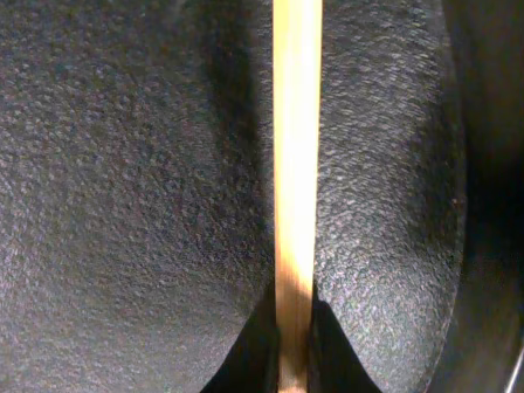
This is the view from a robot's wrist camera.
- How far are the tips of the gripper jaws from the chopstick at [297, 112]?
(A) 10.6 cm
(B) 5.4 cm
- B
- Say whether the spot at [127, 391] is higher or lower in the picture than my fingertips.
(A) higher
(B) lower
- B
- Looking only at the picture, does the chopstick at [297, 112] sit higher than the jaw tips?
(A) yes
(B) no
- A
